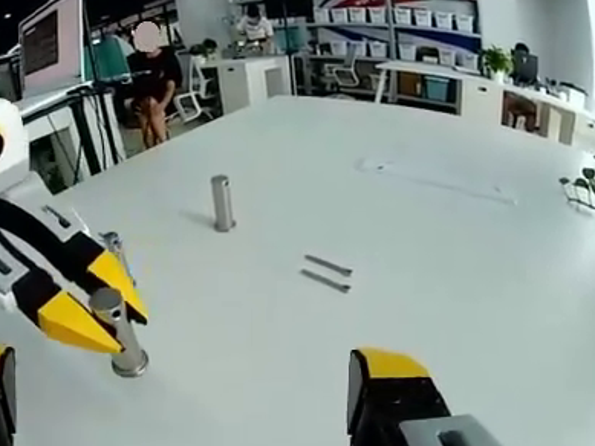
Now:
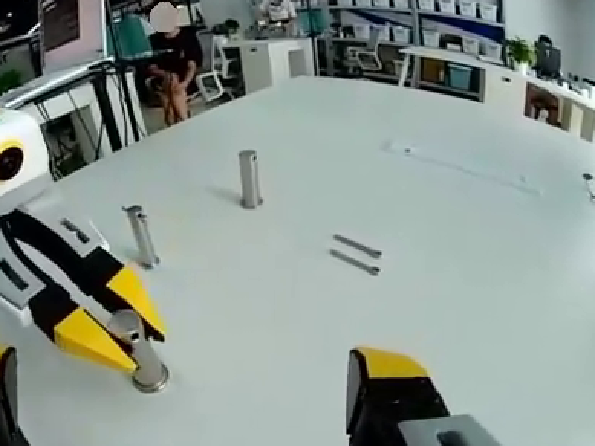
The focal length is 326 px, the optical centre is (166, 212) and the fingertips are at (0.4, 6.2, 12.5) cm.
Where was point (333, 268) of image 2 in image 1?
[307, 287]
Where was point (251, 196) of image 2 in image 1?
[224, 219]
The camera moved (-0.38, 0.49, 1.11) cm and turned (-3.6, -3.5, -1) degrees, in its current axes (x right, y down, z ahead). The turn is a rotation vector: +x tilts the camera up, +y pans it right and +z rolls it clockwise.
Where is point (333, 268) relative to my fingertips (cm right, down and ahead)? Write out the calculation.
Same point in image 1: (307, 287)
Lens distortion: too large to triangulate
Depth by eye ≈ 25.4 cm
Right of the camera ≈ 14.5 cm
Down from the camera ≈ 4.9 cm
From the fingertips = (right, down, depth) − fingertips = (14.5, 4.9, 25.4) − (0.4, 6.2, 12.5) = (14.1, -1.3, 12.9) cm
Would the fingertips close on that exact spot? no
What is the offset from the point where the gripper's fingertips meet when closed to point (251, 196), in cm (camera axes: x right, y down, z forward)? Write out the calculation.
Same point in image 1: (224, 219)
Lens distortion: small
Without the rotation = (224, 219) rotated by (3.6, 3.5, 1) degrees = (245, 200)
Parallax in x = 245 − 251 = -6 px, too small to triangulate
Depth by eye ≈ 35.7 cm
Right of the camera ≈ 9.6 cm
Down from the camera ≈ -1.8 cm
From the fingertips = (right, down, depth) − fingertips = (9.6, -1.8, 35.7) − (0.4, 6.2, 12.5) = (9.2, -8.0, 23.2) cm
Would the fingertips close on that exact spot? no
